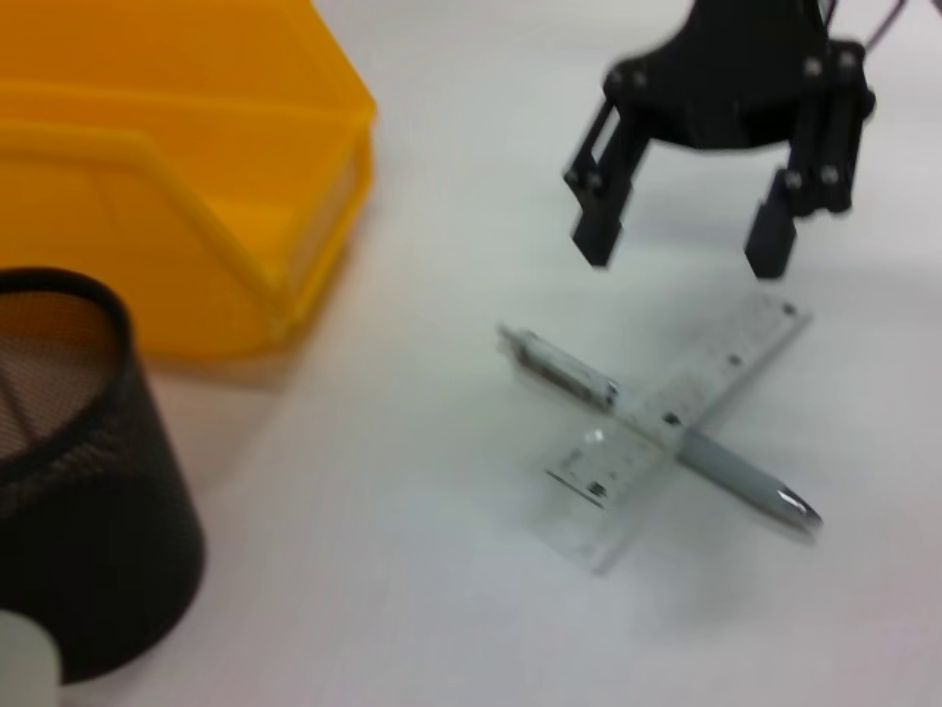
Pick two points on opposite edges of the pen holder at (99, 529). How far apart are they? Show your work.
Real span ≈ 12.1 cm
Opposite edges: (102, 286), (102, 672)
Span in pixels = 672 − 286 = 386 px
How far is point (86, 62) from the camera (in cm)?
43.3
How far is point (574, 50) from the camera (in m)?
0.603
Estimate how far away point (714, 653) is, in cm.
28.7
